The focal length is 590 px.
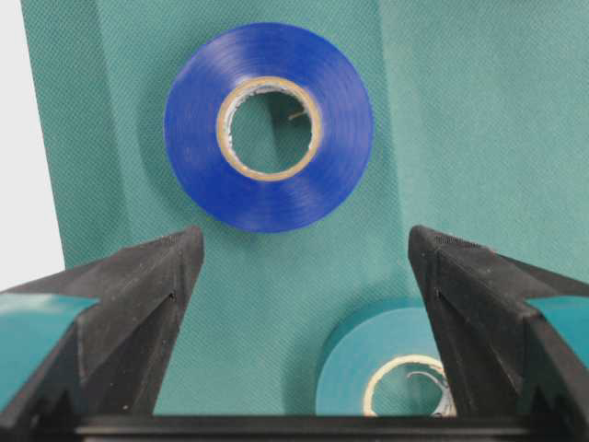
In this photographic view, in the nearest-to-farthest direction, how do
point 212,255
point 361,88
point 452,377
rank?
1. point 452,377
2. point 361,88
3. point 212,255

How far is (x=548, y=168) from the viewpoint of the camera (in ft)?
0.744

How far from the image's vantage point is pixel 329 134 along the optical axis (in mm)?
208

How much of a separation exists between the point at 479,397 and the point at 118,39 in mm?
178

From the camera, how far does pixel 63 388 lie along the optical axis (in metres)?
0.095

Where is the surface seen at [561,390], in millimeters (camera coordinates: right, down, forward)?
(39, 25, 82)

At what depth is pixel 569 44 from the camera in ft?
0.735

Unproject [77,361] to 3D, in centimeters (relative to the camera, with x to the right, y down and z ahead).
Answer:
(-3.5, 2.4, 9.9)

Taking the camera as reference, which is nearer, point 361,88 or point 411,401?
point 361,88

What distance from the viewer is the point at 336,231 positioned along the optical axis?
22.7cm

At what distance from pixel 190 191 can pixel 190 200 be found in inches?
0.66

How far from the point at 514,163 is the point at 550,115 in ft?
0.075

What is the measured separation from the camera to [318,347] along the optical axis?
0.230m

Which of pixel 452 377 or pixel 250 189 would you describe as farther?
pixel 250 189

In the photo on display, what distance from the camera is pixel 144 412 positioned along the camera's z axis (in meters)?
0.128

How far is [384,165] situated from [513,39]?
69mm

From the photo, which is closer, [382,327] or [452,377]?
[452,377]

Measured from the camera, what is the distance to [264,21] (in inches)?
8.77

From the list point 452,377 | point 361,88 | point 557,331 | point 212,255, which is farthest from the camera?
point 212,255

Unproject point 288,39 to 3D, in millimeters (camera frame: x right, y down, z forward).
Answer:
(1, -62, 205)

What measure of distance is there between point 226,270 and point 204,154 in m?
0.047

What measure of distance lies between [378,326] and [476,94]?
9.6 centimetres

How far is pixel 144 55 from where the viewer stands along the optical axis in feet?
0.730
